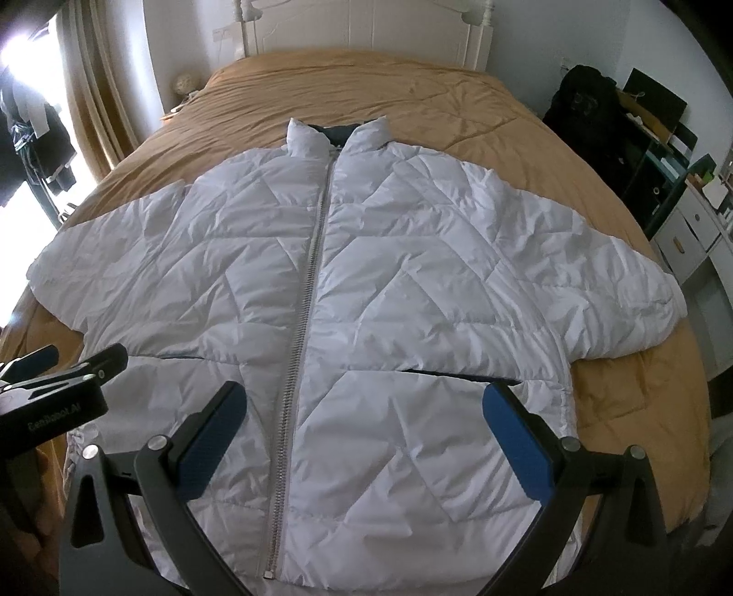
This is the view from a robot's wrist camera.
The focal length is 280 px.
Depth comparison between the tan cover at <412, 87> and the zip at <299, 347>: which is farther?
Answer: The tan cover.
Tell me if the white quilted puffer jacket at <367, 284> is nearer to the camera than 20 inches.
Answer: Yes.
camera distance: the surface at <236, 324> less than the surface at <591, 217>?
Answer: Yes.
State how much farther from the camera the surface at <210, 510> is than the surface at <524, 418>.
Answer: 3.5 inches.
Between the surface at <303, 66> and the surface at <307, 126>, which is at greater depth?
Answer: The surface at <303, 66>.
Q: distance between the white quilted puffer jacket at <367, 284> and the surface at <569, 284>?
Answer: 10.7 inches.
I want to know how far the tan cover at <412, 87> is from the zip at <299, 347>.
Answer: 40.8 inches.
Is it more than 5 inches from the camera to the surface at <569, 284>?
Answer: Yes.
